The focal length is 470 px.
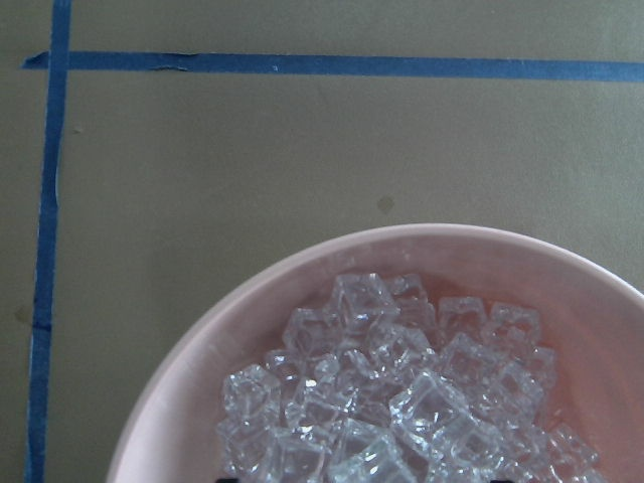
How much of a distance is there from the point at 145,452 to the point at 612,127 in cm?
26.2

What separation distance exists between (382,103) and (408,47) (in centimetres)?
3.2

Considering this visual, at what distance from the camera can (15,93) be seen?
245 millimetres

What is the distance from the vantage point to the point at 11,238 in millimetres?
242

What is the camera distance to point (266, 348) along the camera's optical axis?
0.199 m

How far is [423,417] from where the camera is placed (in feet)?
0.603

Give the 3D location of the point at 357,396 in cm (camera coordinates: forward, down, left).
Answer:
(18.8, 6.3, -1.4)

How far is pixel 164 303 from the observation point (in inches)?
9.47

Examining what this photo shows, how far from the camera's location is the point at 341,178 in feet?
0.796

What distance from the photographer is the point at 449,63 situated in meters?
0.245

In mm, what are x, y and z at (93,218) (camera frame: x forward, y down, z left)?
(242, -11, 120)

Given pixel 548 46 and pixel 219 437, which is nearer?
pixel 219 437

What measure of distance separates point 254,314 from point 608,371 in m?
0.136

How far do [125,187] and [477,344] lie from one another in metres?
0.188

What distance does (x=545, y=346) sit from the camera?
0.647ft

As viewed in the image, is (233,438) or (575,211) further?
(575,211)

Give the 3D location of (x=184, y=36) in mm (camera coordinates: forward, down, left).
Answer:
(246, -107, 73)

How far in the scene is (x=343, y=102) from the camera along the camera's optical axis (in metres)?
0.244

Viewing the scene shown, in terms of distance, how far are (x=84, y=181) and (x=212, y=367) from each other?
5.19 inches

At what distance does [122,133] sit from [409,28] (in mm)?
161
